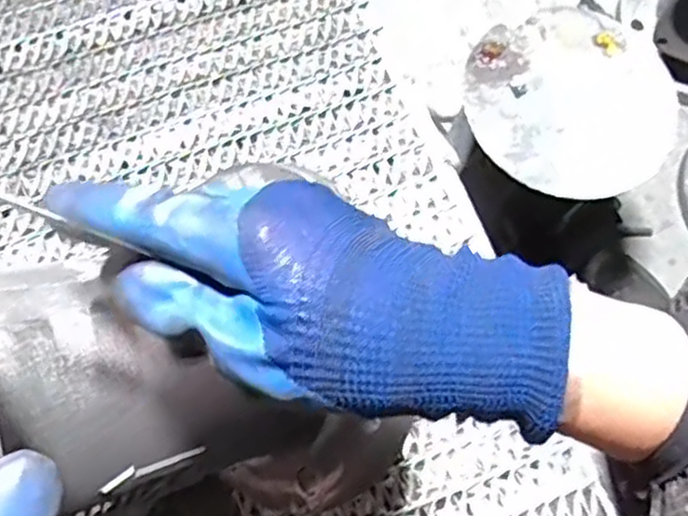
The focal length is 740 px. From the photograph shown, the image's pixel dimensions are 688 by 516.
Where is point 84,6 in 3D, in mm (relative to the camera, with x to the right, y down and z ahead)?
(-226, -219, 643)

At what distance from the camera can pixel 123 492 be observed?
32.6 centimetres

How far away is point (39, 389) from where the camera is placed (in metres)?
0.285

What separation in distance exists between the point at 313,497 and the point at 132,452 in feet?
0.510

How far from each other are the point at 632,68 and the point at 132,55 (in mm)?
412

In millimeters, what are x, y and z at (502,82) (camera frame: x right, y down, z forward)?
(124, -137, 577)

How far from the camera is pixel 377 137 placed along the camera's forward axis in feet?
2.001

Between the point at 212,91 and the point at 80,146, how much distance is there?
11.7 cm

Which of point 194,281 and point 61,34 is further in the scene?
point 61,34

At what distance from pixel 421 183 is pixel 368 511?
0.835 feet

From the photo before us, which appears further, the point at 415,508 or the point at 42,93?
the point at 42,93

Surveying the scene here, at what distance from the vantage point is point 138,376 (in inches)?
12.47

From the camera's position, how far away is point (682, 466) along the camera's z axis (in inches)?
9.20

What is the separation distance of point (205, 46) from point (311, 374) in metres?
0.475

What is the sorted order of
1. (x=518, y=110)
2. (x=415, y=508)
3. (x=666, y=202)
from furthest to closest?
(x=666, y=202) → (x=518, y=110) → (x=415, y=508)

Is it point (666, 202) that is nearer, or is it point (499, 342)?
point (499, 342)

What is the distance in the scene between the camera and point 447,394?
0.224 m

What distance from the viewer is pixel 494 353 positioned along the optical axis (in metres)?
0.221

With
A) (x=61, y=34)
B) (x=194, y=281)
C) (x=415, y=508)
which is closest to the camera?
(x=194, y=281)

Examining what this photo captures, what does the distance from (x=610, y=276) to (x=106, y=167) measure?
0.498m

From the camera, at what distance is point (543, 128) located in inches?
22.25

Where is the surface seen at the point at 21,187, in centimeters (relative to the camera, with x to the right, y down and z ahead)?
(-25.8, -5.7, 59.0)

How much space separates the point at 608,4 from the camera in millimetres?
891
